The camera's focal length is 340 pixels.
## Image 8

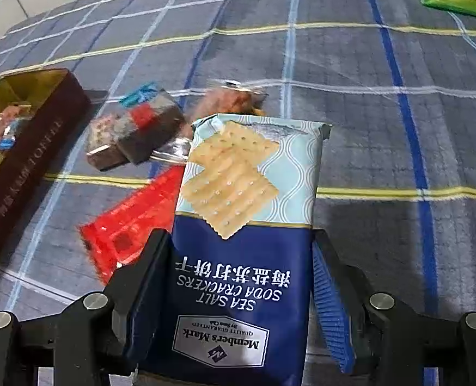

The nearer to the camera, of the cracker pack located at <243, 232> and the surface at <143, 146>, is the cracker pack located at <243, 232>.
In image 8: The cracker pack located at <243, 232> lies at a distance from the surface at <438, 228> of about 6.0 inches.
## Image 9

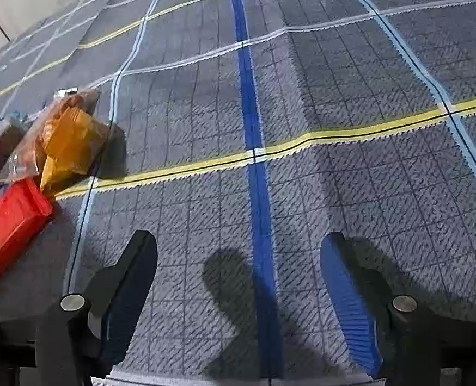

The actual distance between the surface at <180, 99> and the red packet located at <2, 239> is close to 6.1 inches.
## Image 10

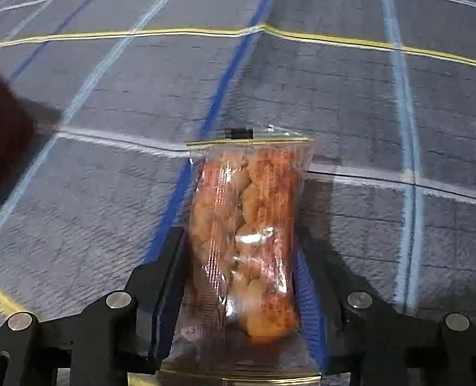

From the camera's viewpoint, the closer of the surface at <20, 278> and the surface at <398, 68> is the surface at <20, 278>.
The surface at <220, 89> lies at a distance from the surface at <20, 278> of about 5.9 inches.
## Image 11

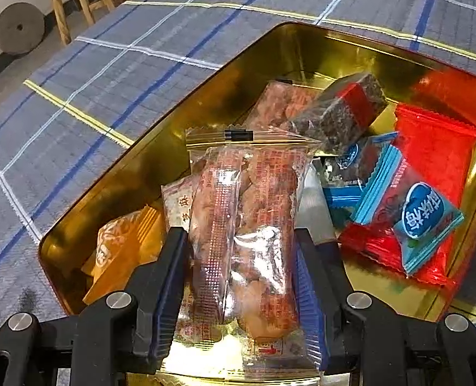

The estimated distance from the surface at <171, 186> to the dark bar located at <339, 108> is 4.2 inches.
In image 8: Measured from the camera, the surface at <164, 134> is 10.7 inches away.
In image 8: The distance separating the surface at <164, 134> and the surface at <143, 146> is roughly 0.8 inches.
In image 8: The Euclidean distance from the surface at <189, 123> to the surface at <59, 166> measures 6.0 inches.
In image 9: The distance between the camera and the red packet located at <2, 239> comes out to 7.1 inches.
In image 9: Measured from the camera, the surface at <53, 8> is 38.6 inches away.
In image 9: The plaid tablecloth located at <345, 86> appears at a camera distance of 6.8 inches.
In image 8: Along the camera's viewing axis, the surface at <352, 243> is 8.0 inches out.
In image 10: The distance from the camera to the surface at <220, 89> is 7.4 inches.
